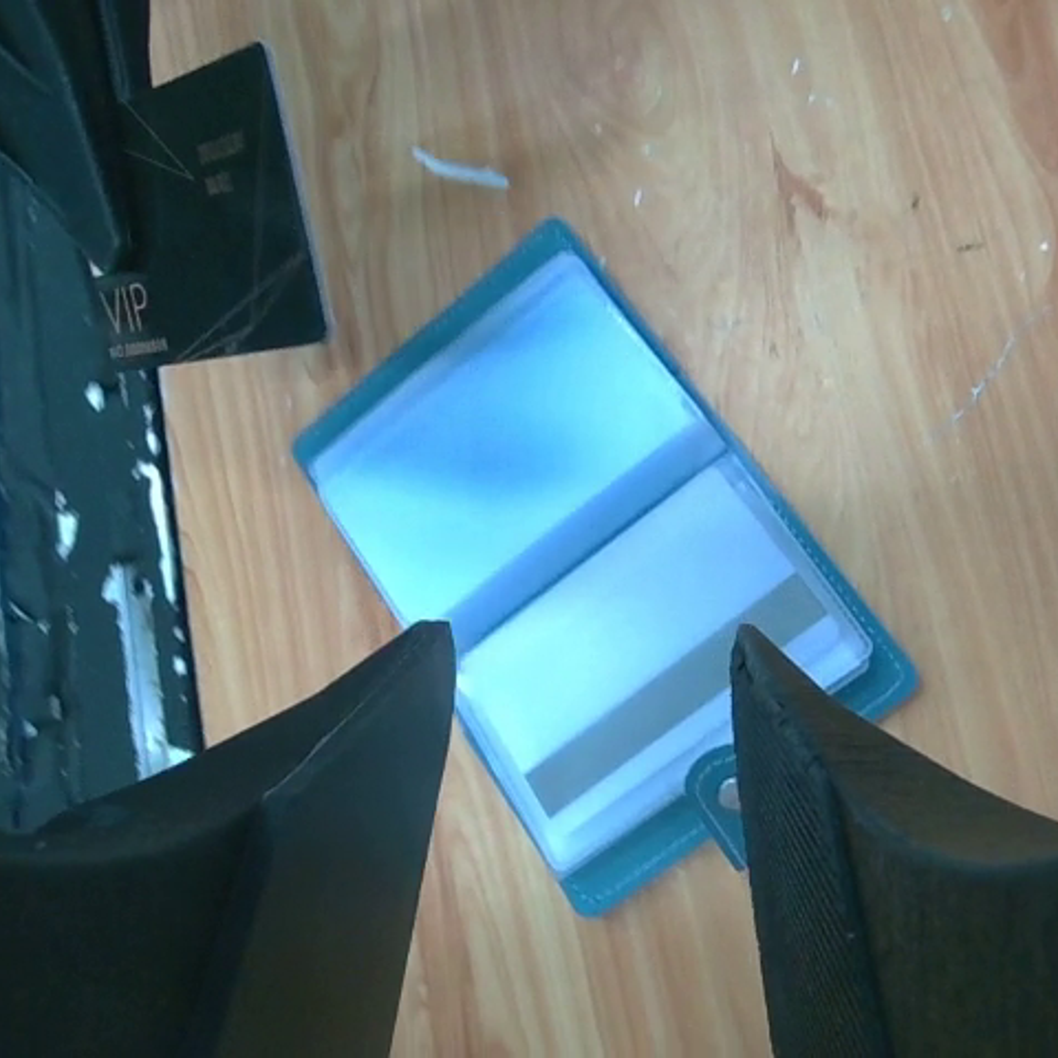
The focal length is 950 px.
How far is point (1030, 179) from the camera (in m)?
0.237
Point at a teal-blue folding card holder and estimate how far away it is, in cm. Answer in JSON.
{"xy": [554, 505], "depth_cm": 24.5}
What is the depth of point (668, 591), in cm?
23.7
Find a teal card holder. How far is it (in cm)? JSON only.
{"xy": [508, 538], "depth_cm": 24.8}
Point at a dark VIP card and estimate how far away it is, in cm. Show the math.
Location: (217, 296)
Opposite edges: (167, 82), (222, 355)
Span in pixels = √((222 − 167)² + (355 − 82)²) = 278 px
Physical span ≈ 5.3 cm
Distance from the camera = focal length × physical span ÷ span in pixels = 950 × 5.3 ÷ 278 = 18.1 cm
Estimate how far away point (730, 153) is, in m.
0.258
